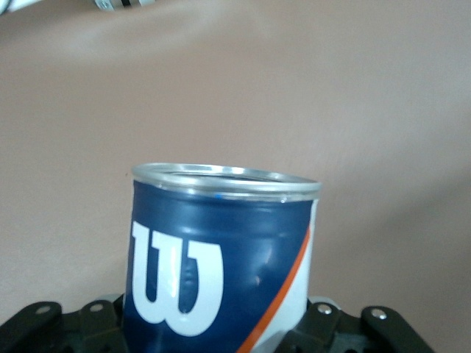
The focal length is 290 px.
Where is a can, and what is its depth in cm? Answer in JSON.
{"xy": [221, 237], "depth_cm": 8.4}
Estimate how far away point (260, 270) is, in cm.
8.8
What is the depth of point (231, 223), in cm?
8.4
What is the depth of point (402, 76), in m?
0.431
